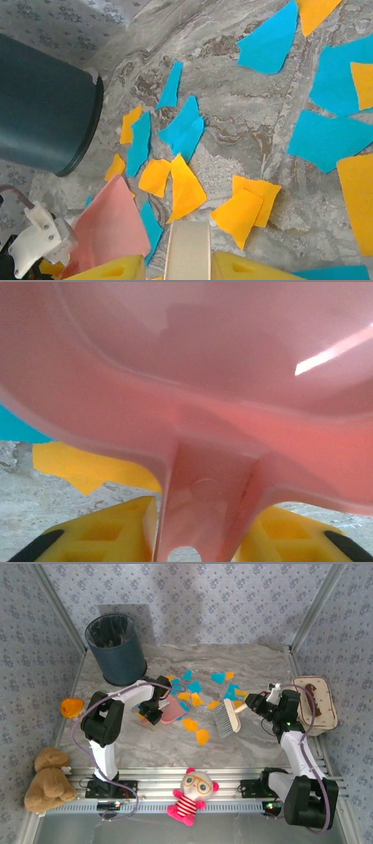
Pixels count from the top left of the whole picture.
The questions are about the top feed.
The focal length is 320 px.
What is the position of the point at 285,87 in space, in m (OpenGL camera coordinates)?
(0.091, 0.048, -0.300)

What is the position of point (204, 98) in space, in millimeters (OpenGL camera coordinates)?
(21, 48, -386)

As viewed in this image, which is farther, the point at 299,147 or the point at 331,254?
the point at 299,147

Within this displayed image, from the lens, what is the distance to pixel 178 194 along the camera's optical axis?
14.39 inches

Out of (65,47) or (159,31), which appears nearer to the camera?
(159,31)

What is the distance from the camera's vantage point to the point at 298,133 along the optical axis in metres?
0.274

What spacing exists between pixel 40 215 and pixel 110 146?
0.181 m

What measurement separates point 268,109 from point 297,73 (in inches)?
1.59

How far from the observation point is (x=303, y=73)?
0.955 feet

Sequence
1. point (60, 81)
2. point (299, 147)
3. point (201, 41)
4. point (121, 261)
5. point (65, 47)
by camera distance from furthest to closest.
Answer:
1. point (65, 47)
2. point (60, 81)
3. point (201, 41)
4. point (299, 147)
5. point (121, 261)

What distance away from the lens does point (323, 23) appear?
0.291 meters

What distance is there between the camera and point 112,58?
0.660m

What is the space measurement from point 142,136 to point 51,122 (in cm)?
20.5

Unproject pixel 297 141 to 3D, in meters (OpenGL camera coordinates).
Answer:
(0.092, -0.002, -0.272)

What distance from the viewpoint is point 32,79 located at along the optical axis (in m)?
0.549

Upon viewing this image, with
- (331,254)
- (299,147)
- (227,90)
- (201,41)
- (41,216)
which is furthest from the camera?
(201,41)

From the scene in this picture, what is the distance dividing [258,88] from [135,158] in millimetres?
214

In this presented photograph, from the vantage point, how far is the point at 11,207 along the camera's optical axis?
0.812 meters

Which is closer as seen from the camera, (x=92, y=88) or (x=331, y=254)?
(x=331, y=254)

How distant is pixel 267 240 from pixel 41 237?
26.9 centimetres

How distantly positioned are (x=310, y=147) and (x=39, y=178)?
2.330 ft

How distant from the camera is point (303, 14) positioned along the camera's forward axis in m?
0.311

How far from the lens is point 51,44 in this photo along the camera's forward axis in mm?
728
